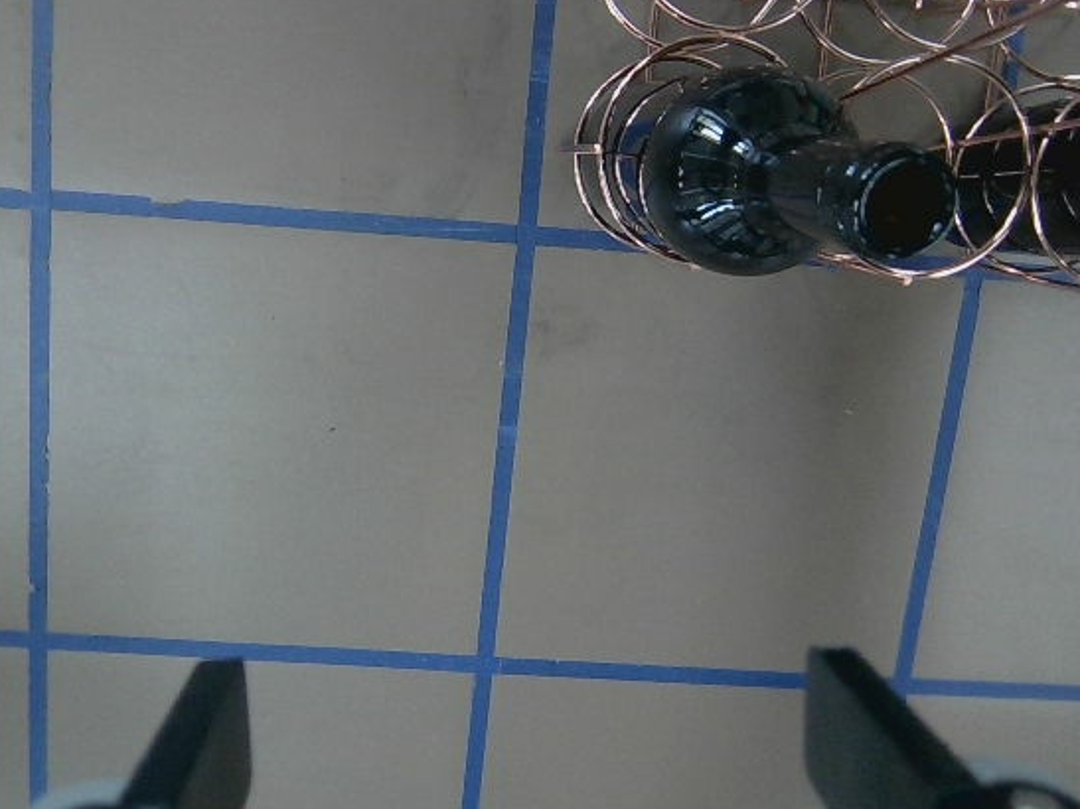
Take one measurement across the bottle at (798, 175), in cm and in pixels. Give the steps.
Actual size ≈ 6.0 cm
Endpoints: (798, 77), (798, 263)
Apparent size = 263 − 77 = 186 px
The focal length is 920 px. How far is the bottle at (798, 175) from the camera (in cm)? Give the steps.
Distance = focal length × actual size ÷ apparent size = 920 × 6.0 ÷ 186 = 29.7 cm
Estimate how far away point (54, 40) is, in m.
0.444
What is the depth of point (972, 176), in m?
0.410
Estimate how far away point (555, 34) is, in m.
0.451
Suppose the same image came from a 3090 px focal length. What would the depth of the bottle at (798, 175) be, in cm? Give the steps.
Distance = focal length × actual size ÷ apparent size = 3090 × 6.0 ÷ 186 = 99.7 cm
